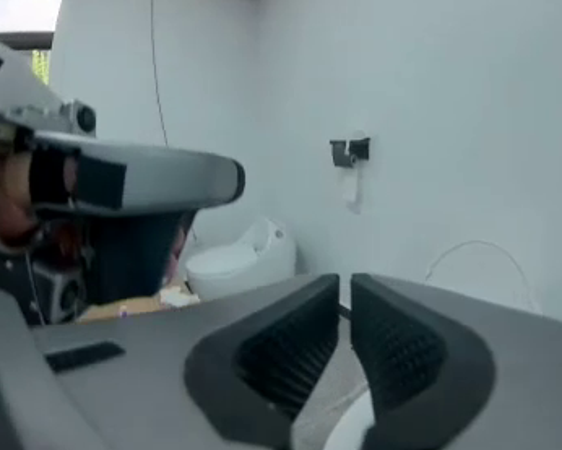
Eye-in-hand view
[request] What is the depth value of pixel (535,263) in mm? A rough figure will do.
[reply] around 577 millimeters
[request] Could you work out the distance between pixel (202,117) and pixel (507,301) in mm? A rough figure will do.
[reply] around 1978 millimeters
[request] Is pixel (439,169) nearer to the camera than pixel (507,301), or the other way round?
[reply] pixel (507,301)
